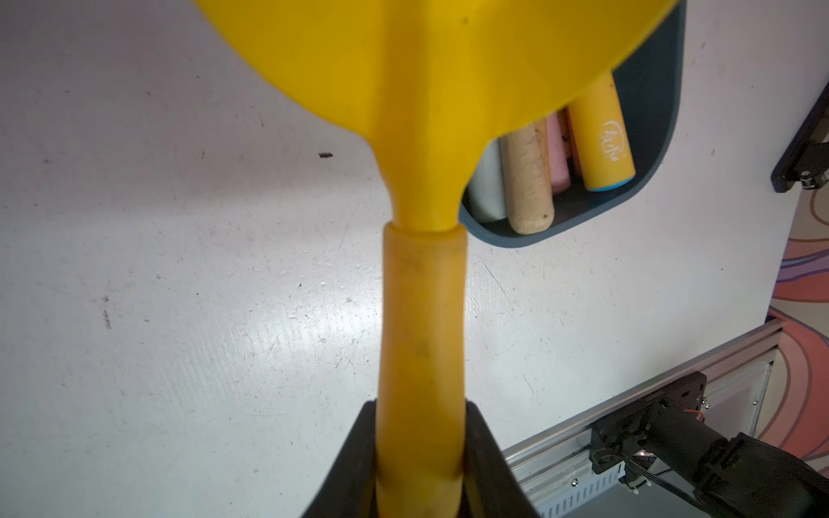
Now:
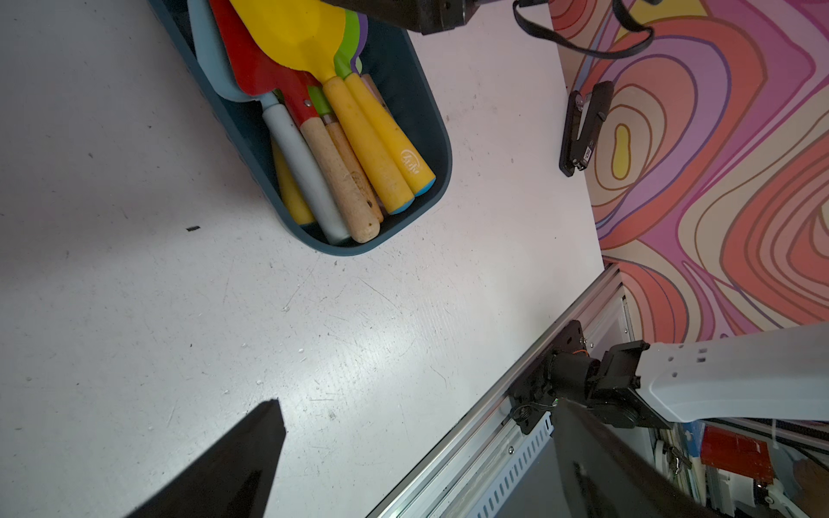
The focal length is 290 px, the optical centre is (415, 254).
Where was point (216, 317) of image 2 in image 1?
[328, 262]
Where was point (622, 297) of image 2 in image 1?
[769, 362]
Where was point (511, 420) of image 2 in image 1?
[584, 453]
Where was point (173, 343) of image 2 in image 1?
[284, 278]
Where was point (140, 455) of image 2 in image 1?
[239, 375]
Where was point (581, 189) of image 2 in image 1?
[785, 214]
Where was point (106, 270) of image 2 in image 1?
[236, 182]
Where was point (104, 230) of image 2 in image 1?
[240, 136]
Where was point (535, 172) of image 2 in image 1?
[736, 175]
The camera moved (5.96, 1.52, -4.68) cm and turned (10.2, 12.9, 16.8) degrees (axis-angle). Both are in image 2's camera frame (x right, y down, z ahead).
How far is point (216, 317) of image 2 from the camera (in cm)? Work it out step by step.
In image 1: (328, 262)
Lens distortion: small
With the camera's turn undone = (328, 262) rotated by (-10.2, -12.9, -16.8) degrees = (262, 356)
Disparity in x = 262 - 216 = 46 px
Pixels from centre = 262 - 415 = -153 px
Depth = (focal length * move right - pixels from centre * move ahead) / disparity = (290 * 5.96 - (-153) * (-4.68)) / 46 = (1728.4 - 716.04) / 46 = 1012.36 / 46 = 22.0 cm
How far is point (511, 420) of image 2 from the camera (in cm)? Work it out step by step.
In image 1: (584, 453)
Lens distortion: small, but non-square pixels can throw off triangulation
Estimated depth: about 40.1 cm
